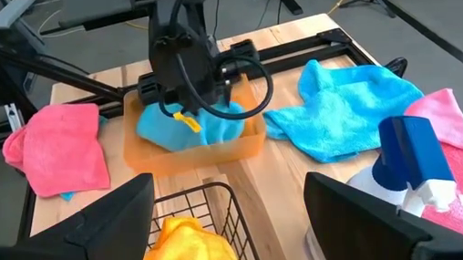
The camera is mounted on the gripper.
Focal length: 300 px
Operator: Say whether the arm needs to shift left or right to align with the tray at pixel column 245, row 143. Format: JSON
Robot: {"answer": "right"}
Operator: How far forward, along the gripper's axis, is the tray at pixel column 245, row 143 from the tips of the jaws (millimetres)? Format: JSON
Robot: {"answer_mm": 378}
